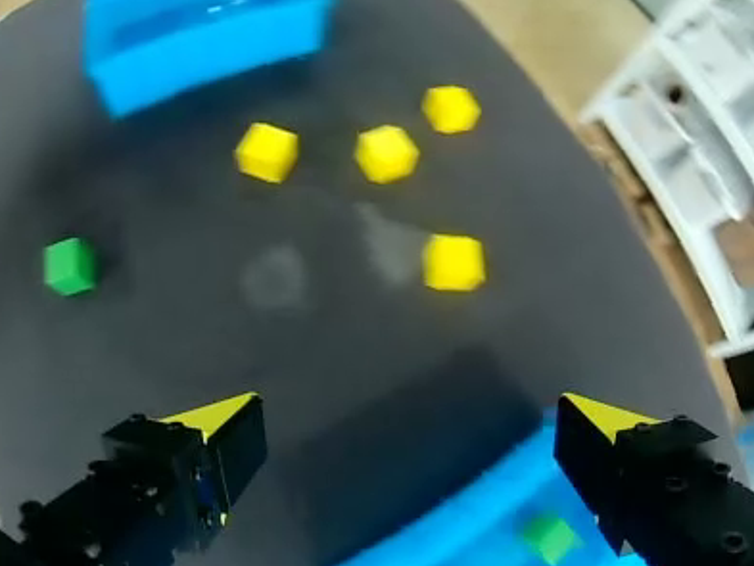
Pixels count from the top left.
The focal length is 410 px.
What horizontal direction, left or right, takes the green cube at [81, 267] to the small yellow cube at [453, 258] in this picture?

right

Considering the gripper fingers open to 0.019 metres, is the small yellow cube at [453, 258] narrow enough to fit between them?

no

